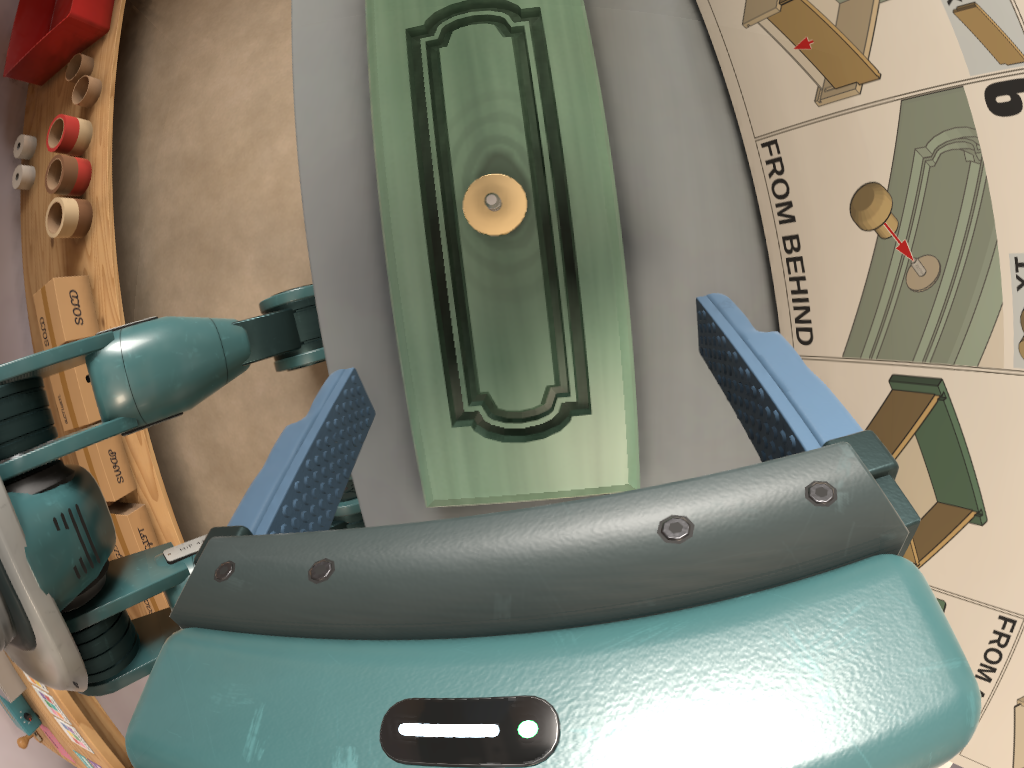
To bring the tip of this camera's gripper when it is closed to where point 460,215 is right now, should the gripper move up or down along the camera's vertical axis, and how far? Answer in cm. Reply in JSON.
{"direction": "up", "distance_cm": 6.0}

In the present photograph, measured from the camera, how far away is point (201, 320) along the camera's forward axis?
458 mm

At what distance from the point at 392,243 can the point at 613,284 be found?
93 mm

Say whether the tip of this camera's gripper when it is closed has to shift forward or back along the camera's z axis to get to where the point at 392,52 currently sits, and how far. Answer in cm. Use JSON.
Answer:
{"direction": "forward", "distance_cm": 2.1}

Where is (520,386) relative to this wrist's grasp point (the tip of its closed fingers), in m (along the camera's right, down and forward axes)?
(-0.001, 0.009, 0.048)

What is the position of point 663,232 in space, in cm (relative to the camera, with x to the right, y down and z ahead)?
(6.8, -6.8, 20.2)

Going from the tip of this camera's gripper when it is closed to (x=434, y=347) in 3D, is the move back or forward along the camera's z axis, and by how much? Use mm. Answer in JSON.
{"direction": "forward", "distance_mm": 47}

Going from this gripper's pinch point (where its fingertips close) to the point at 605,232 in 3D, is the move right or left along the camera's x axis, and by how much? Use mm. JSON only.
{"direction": "right", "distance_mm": 33}

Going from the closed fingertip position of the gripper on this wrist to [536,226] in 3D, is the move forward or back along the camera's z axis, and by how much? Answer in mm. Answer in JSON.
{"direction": "forward", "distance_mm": 34}

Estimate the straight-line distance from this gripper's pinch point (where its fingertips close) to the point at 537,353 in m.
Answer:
0.04

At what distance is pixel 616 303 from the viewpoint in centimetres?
19.1

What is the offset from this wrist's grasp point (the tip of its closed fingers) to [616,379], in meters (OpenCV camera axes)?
(0.039, 0.006, 0.045)

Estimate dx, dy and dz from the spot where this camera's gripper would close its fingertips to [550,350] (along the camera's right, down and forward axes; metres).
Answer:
(0.012, -0.005, 0.044)

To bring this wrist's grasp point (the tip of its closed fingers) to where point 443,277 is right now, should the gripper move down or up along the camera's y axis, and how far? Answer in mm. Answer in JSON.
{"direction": "up", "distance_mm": 37}

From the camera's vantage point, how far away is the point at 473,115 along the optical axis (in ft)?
0.58

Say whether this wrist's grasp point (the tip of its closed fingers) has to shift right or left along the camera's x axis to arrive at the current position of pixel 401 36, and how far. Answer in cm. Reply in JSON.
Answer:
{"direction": "left", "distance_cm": 5.3}

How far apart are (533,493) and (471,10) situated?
0.22 m

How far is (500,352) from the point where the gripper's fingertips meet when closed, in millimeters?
47

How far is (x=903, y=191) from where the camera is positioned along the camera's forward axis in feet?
0.41

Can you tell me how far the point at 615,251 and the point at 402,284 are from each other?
0.09 meters
